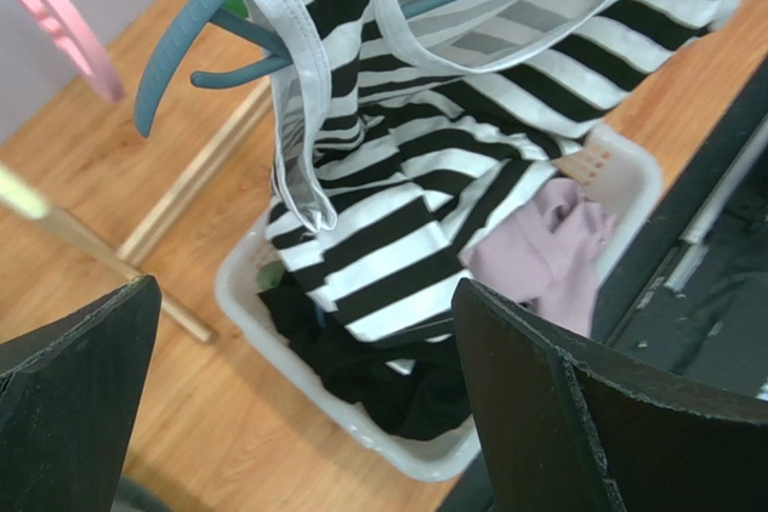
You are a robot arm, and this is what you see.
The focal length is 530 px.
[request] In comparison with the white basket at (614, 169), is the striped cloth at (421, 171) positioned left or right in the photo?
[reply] left
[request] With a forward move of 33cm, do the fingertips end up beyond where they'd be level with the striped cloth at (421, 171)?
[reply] Yes
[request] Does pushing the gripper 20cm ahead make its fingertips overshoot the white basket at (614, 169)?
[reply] No
